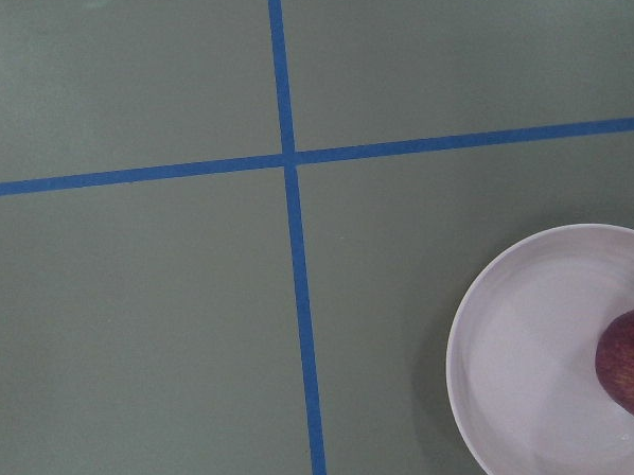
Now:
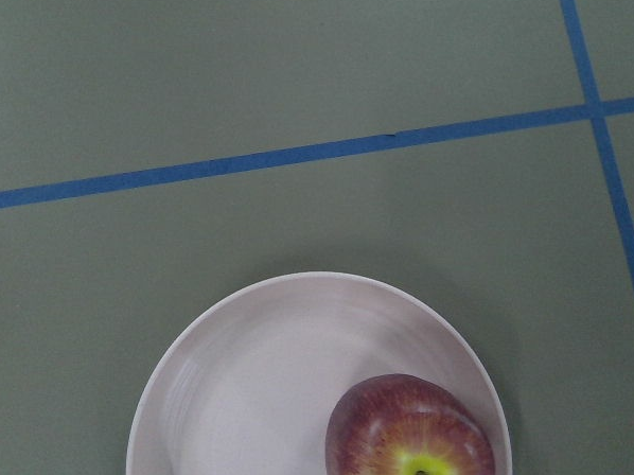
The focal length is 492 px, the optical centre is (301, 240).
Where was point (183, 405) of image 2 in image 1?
[475, 321]
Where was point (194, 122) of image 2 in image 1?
[480, 100]
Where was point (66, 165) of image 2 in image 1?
[378, 131]
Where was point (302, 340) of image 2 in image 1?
[567, 279]
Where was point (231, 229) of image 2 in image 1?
[508, 188]
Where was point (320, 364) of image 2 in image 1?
[581, 298]
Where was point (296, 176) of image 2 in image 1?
[562, 148]
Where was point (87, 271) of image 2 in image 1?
[394, 215]
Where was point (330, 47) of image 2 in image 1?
[593, 42]
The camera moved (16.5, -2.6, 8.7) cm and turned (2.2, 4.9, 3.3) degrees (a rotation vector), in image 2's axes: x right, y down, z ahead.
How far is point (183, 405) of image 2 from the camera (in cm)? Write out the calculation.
In image 1: (475, 321)
Lens distortion: small
With the camera's turn undone = (475, 321) rotated by (-2.2, -4.9, -3.3) degrees = (435, 329)
Disparity in x = 435 - 183 = 252 px
Pixels from centre = 435 - 301 = 134 px
Depth = (focal length · move right - pixels from centre · move ahead) / disparity = (492 · 16.5 - 134 · 8.7) / 252 = (8118 - 1165.8) / 252 = 6952.2 / 252 = 27.6 cm
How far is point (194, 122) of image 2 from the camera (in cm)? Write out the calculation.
In image 1: (480, 100)
Lens distortion: small
With the camera's turn undone = (480, 100) rotated by (-2.2, -4.9, -3.3) degrees = (425, 115)
Disparity in x = 425 - 194 = 231 px
Pixels from centre = 425 - 301 = 124 px
Depth = (focal length · move right - pixels from centre · move ahead) / disparity = (492 · 16.5 - 124 · 8.7) / 231 = (8118 - 1078.8) / 231 = 7039.2 / 231 = 30.5 cm
